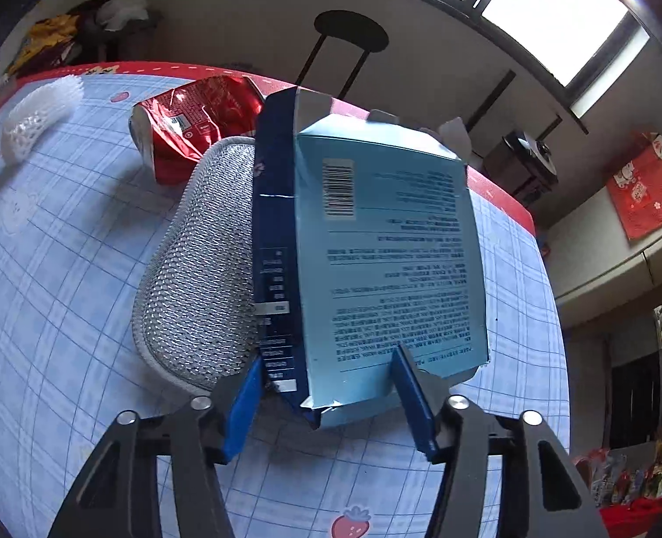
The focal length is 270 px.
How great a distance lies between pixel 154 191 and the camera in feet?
0.520

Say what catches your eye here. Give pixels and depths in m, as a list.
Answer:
- crushed red can [190,122]: 0.146 m
- opened light-blue carton [387,262]: 0.123 m

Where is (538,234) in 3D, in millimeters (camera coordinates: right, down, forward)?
(1129, -201, 1136)

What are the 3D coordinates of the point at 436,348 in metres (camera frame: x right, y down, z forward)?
(0.050, 0.037, 0.117)

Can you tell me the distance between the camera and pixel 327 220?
0.116 metres

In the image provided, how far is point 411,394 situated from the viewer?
8.5 centimetres

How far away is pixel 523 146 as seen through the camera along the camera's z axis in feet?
2.233

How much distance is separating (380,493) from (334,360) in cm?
10.3

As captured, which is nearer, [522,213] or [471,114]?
[522,213]

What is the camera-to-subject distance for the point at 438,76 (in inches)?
31.12

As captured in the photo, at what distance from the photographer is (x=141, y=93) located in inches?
7.86

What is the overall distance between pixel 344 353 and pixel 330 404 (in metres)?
0.022

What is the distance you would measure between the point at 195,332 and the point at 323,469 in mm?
101

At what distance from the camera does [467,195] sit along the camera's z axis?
14.5 cm

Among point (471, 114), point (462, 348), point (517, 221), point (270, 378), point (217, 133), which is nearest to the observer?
point (270, 378)

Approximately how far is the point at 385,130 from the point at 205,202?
0.107 meters

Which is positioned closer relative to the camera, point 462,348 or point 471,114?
point 462,348

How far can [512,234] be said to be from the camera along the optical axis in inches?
10.44
